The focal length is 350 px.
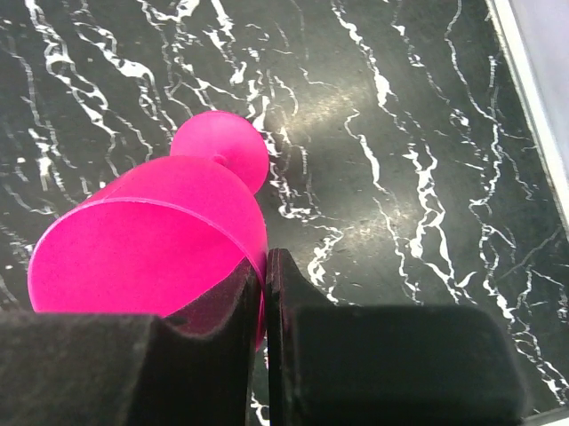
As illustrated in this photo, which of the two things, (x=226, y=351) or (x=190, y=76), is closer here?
(x=226, y=351)

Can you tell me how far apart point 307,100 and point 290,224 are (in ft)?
0.405

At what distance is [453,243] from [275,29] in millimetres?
275

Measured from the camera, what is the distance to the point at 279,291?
9.4cm

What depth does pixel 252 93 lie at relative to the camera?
0.337 meters

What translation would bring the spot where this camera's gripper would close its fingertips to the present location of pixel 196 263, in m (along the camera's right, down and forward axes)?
(-0.036, 0.007, 0.025)

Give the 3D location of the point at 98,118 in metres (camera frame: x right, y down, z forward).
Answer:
(-0.189, -0.099, 0.351)

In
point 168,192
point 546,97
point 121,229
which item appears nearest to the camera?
point 168,192

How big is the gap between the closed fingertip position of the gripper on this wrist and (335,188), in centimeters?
21.6

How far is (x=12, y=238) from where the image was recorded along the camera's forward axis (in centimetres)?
38.5

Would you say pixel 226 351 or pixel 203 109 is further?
pixel 203 109

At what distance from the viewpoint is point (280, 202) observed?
1.178ft

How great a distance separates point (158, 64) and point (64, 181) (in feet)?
0.525

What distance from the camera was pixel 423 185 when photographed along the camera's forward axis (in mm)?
347

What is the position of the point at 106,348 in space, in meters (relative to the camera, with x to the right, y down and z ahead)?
(-0.016, 0.012, 0.032)

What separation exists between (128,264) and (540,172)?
1.225 feet

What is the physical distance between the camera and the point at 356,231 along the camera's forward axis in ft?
1.184

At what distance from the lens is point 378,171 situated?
346mm

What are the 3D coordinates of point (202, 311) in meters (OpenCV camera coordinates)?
(-0.019, 0.022, 0.080)

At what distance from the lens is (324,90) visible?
0.332 metres

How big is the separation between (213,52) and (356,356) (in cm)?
34.9

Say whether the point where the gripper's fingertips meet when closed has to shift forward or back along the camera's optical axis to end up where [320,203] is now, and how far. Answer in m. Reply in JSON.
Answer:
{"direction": "forward", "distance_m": 0.207}

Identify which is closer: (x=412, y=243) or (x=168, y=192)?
(x=168, y=192)

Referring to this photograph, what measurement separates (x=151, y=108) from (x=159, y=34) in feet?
0.228

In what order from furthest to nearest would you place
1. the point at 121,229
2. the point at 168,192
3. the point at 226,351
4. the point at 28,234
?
1. the point at 28,234
2. the point at 121,229
3. the point at 168,192
4. the point at 226,351

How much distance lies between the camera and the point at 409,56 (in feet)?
1.054

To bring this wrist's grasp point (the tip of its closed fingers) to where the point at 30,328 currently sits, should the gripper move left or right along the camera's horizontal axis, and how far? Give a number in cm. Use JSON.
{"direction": "left", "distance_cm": 1.6}
